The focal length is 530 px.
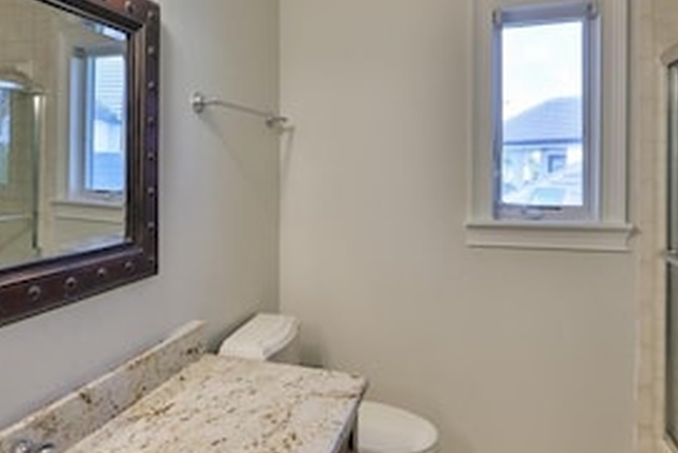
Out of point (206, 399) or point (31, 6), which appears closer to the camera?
point (31, 6)

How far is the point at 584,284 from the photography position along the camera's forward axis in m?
2.11

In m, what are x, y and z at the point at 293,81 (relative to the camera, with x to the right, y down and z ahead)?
(-0.22, -0.66, 2.27)

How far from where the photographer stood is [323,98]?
7.38ft

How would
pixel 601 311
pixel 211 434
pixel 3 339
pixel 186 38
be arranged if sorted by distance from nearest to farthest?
1. pixel 3 339
2. pixel 211 434
3. pixel 186 38
4. pixel 601 311

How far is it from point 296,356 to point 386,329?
399 mm

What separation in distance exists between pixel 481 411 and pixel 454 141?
1.09 m

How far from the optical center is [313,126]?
2274mm

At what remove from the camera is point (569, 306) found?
7.00 feet

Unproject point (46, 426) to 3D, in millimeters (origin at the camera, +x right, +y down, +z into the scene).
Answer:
(-586, 382, 1049)

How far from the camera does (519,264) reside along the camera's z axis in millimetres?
2156

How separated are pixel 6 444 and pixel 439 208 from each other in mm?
1664

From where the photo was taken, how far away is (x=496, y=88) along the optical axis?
6.93ft

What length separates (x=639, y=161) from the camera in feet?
6.62

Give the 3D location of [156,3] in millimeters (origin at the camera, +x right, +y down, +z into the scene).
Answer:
(-506, -617, 1343)

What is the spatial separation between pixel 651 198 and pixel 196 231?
1.64 meters

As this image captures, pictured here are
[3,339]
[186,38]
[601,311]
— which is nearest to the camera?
[3,339]

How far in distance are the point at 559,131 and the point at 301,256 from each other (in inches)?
46.1

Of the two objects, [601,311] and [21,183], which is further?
[601,311]

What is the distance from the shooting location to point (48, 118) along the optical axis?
106cm

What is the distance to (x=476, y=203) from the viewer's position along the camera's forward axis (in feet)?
7.12

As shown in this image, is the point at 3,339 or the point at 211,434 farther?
the point at 211,434

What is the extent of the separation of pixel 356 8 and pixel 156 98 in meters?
1.14
